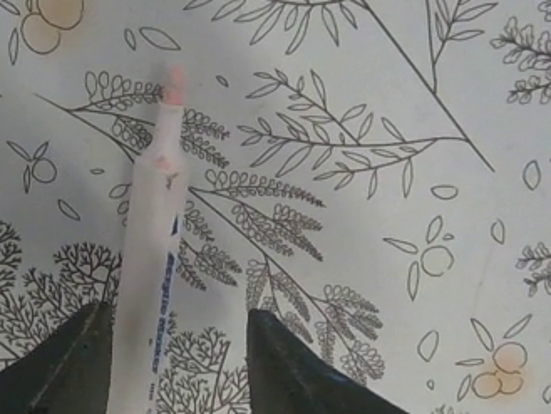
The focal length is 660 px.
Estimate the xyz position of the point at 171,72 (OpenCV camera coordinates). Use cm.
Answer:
(-2.3, -2.9, 14.4)

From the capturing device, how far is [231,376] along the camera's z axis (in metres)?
0.17

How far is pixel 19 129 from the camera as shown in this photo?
0.467 feet

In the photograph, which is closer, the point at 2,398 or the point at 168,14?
the point at 2,398

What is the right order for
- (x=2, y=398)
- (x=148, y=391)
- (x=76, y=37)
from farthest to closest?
1. (x=148, y=391)
2. (x=76, y=37)
3. (x=2, y=398)

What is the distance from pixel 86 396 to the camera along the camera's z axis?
110 millimetres

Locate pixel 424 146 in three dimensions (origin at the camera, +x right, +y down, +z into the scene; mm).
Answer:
(34, -14, 158)

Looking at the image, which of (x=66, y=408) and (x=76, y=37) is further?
(x=76, y=37)

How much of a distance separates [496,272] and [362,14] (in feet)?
0.24

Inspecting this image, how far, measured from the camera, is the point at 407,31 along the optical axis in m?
0.15

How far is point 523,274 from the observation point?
0.17 metres

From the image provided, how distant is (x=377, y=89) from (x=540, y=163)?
0.04 metres

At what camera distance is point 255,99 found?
0.15 m

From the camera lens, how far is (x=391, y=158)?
0.517 feet

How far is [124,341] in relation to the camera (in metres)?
0.16

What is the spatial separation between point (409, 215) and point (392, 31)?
43mm

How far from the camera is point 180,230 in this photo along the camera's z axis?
0.510 ft

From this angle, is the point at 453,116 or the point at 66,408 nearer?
the point at 66,408

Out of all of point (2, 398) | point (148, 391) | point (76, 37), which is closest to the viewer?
point (2, 398)

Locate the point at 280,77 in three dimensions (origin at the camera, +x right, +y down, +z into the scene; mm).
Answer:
(1, -28, 148)

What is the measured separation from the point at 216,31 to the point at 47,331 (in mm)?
84
